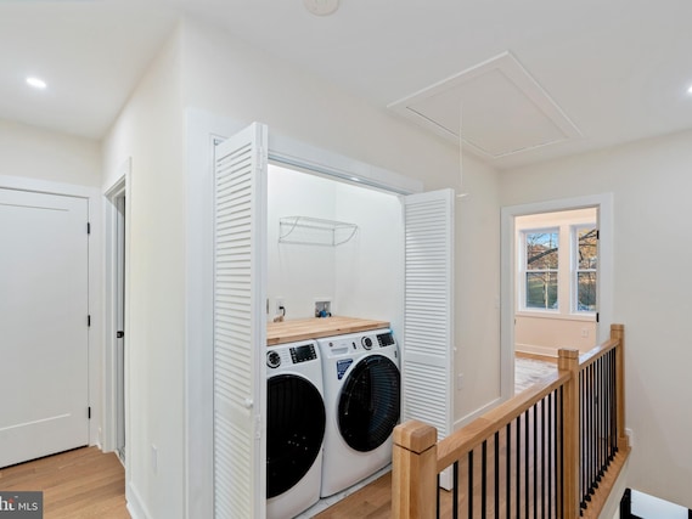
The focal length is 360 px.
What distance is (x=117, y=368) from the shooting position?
9.55ft

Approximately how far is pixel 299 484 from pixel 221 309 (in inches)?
46.8

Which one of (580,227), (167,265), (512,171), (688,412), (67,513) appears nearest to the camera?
(167,265)

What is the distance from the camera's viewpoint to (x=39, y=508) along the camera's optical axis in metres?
2.19

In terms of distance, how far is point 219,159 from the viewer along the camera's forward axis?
1.64m

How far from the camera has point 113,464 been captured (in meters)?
2.71

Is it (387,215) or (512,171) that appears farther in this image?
(512,171)

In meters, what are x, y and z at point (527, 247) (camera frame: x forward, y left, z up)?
(6.55, -3.34, 0.22)

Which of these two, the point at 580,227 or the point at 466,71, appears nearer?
the point at 466,71

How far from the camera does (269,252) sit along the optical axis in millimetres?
2904

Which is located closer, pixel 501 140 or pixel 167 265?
pixel 167 265

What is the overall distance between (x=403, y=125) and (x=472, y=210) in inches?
47.6

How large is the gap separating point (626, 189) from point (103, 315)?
4.58 meters

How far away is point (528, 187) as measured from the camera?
366cm

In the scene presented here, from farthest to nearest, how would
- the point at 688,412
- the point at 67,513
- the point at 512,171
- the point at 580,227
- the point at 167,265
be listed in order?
the point at 580,227 → the point at 512,171 → the point at 688,412 → the point at 67,513 → the point at 167,265

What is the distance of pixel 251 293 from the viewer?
4.57ft

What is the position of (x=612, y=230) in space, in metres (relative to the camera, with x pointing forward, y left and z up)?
(3.11, -2.33, 0.25)

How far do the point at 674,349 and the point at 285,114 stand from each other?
11.2 ft

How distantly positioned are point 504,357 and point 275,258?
2.61 meters

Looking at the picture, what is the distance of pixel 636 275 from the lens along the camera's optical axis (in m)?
2.99

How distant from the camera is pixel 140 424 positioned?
6.81 ft

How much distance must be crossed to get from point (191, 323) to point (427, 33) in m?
1.76

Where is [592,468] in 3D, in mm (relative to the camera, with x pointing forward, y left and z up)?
(2384, -1659, -1406)
